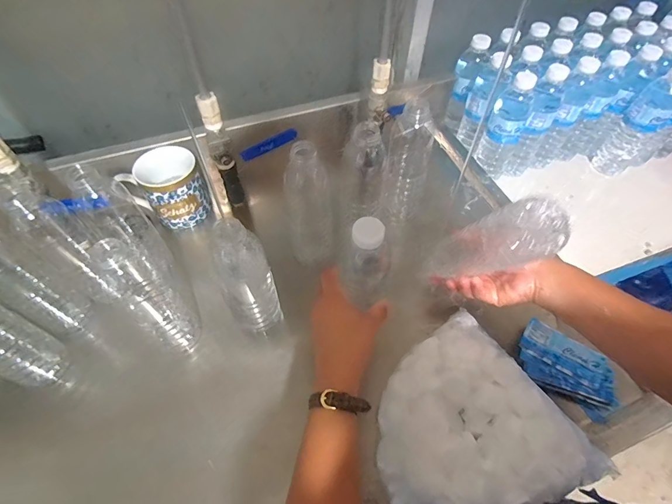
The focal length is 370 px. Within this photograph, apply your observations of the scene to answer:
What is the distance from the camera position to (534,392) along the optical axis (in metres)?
0.415

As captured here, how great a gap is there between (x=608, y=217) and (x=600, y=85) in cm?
25.0

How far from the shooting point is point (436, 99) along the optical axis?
0.730m

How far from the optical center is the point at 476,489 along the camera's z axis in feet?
1.142

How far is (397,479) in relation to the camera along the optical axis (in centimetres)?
38.8

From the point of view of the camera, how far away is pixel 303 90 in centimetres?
68.4

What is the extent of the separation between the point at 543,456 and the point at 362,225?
29.3cm

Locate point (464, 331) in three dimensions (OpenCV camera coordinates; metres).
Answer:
(0.163, 0.101, 0.474)

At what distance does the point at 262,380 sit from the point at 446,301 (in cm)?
28.0

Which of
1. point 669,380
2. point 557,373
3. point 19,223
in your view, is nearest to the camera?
point 669,380

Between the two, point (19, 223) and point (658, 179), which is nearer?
point (19, 223)

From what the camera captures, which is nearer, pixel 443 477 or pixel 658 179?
pixel 443 477

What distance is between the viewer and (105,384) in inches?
20.52

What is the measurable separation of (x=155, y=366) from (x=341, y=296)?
1.103 feet

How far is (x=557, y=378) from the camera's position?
18.48 inches

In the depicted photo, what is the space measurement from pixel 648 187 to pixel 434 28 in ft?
1.721

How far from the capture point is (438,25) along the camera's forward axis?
2.053 feet

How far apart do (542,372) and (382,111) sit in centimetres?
42.6

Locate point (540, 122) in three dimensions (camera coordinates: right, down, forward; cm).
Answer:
(34.8, -22.0, 63.5)

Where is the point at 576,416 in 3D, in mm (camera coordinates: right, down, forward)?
(295, 201, 458)

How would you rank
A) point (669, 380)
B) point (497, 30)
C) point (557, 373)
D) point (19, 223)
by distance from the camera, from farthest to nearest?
point (497, 30)
point (557, 373)
point (19, 223)
point (669, 380)

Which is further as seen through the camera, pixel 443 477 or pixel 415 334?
pixel 415 334

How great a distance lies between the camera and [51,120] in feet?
1.953
